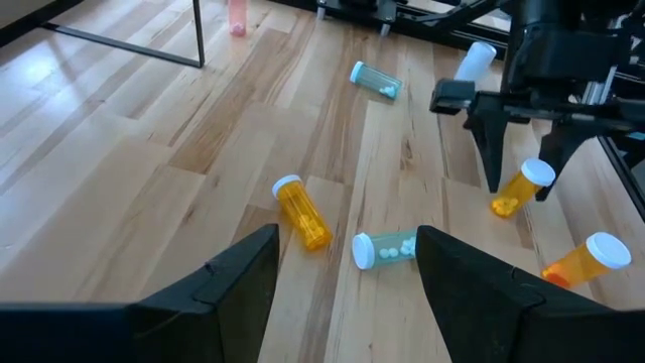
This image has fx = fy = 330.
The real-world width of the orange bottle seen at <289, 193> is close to 23 mm.
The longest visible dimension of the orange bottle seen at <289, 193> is 64 mm.
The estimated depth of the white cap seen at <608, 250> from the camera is 235 mm.
